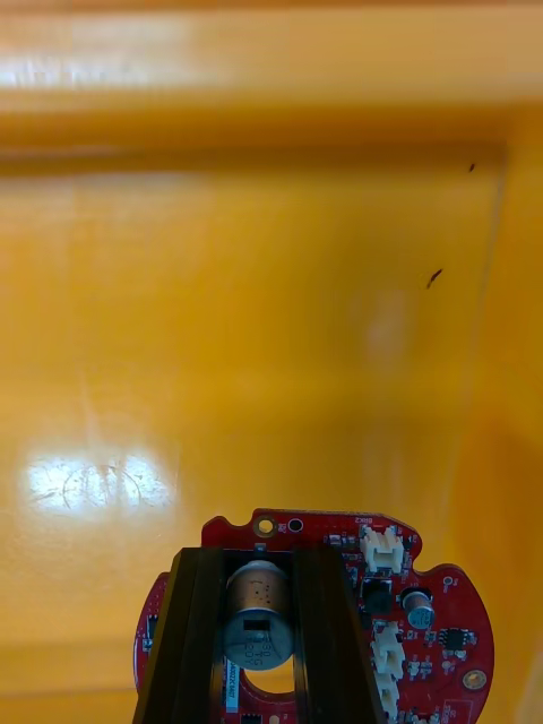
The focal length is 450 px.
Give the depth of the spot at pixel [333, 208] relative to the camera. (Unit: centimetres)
Close to 14.6 cm.

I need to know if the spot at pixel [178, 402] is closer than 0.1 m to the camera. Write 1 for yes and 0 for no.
0

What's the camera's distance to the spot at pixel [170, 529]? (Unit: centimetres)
Somewhere near 19.7 cm.

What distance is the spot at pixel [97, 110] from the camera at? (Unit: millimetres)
Somewhere near 131 mm.

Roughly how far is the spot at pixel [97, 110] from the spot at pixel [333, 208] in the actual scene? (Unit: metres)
Close to 0.078 m.

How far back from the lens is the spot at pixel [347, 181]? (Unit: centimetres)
14.3 cm.

